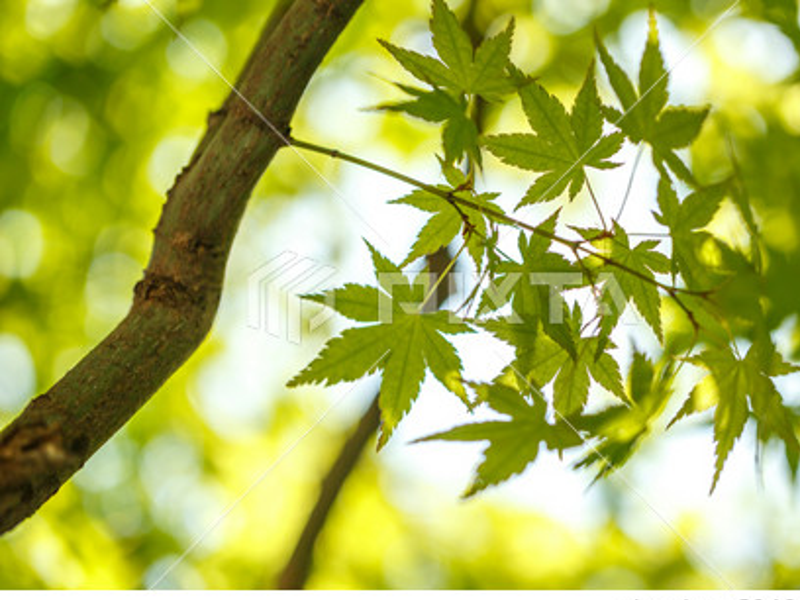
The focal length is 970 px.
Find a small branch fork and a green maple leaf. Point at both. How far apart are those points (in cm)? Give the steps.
Small branch fork: pixel (506, 220), depth ≈ 32.6 cm
Green maple leaf: pixel (389, 342), depth ≈ 33.8 cm
Offset across the image ≈ 5.7 cm
Depth offset = 33.8 − 32.6 = 1.2 cm
Straight-line distance = √(offset across the image² + depth offset²) = √(5.7² + 1.2²) = 5.8 cm
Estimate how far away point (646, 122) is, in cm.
34.3
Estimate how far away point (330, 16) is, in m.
0.335
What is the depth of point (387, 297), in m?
0.342
